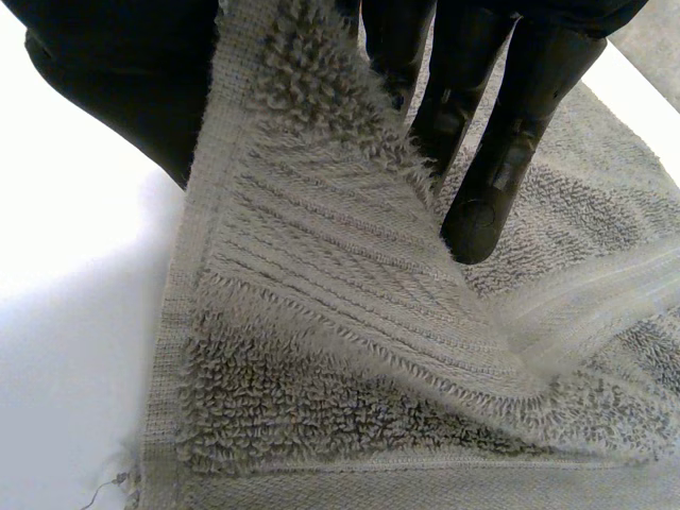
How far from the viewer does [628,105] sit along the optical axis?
44.8cm

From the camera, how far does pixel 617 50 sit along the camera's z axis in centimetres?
55.1
